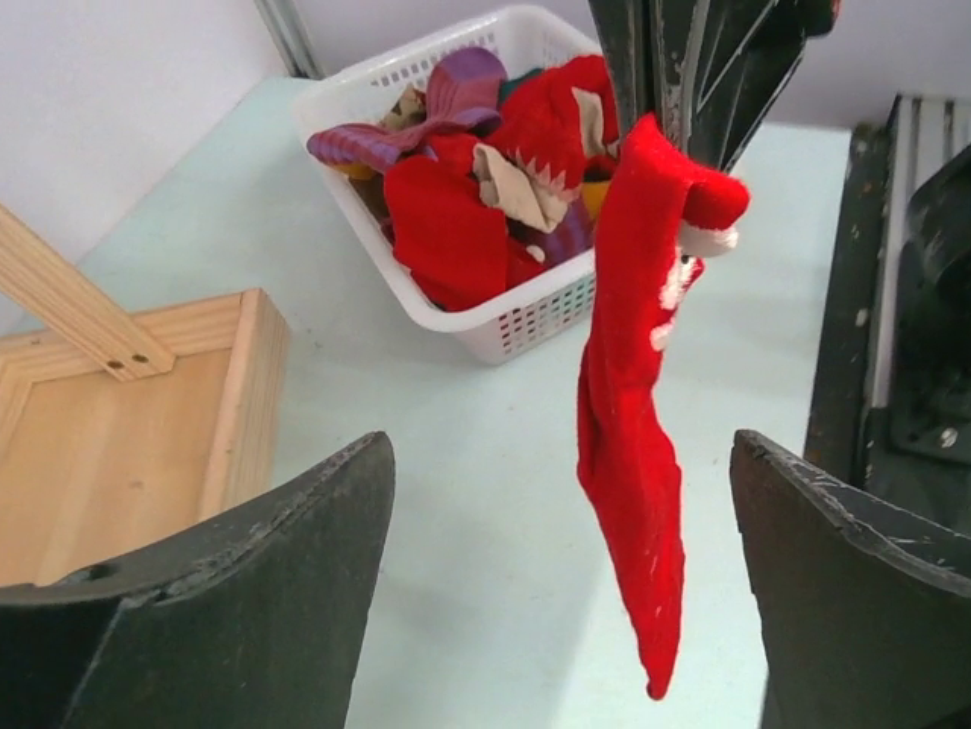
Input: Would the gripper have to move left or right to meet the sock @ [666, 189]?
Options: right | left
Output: right
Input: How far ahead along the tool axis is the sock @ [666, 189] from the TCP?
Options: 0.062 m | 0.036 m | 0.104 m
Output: 0.036 m
